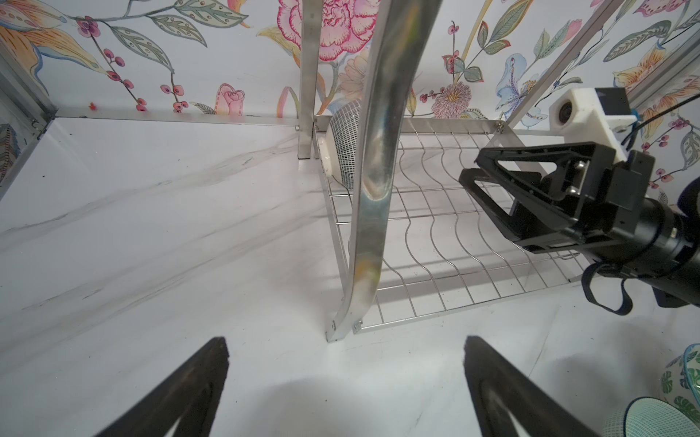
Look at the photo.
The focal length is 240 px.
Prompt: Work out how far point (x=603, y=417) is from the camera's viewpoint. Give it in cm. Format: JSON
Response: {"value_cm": 28.4}

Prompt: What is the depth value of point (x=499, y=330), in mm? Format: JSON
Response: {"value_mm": 315}

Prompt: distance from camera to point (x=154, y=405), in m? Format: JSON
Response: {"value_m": 0.063}

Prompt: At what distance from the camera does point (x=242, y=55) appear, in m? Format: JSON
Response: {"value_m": 0.392}

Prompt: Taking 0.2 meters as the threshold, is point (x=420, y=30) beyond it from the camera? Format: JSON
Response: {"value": false}

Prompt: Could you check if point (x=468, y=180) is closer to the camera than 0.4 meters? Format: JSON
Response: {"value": true}

